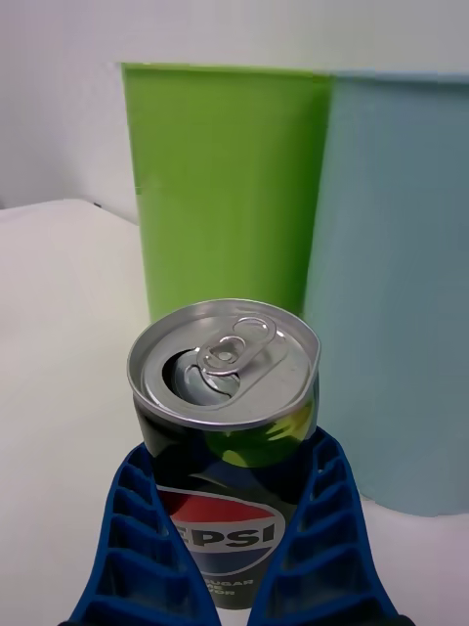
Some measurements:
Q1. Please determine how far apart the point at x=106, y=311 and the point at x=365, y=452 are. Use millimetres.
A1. 290 mm

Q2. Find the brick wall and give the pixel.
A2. This photo doesn't show any brick wall.

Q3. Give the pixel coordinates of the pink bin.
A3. I'd need a view that shows the pink bin, and this one doesn't.

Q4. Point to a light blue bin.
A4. x=400, y=293

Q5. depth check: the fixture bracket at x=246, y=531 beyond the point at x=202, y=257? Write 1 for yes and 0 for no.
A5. I can't tell, because I don't see any fixture bracket.

